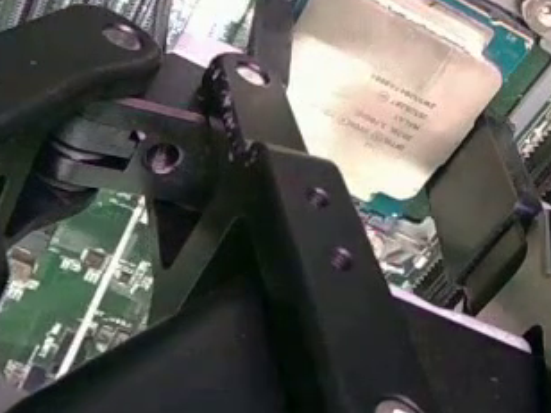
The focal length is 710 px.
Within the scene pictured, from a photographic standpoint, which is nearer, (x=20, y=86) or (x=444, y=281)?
(x=20, y=86)

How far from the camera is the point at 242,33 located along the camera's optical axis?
0.15 metres

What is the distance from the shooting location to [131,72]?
10.4 centimetres

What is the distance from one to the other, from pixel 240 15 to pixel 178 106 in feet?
0.14

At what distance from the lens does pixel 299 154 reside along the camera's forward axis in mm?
96

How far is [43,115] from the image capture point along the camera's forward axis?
0.09 metres

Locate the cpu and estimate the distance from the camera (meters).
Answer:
[406,101], 0.145 meters

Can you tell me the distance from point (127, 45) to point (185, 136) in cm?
1.6

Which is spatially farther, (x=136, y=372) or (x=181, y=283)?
(x=181, y=283)

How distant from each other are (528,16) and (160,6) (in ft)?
0.25

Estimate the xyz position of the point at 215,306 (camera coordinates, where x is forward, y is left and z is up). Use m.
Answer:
(0.079, 0.006, -0.011)

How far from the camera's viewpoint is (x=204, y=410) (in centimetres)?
6.8

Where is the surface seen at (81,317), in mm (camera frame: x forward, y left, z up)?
(205, 53, -30)

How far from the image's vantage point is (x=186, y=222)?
0.11 meters

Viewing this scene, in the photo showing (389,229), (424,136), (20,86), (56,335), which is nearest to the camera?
(20,86)

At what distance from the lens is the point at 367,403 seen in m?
0.07

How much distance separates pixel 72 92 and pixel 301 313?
0.145ft

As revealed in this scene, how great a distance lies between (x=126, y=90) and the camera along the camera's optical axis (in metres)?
0.10
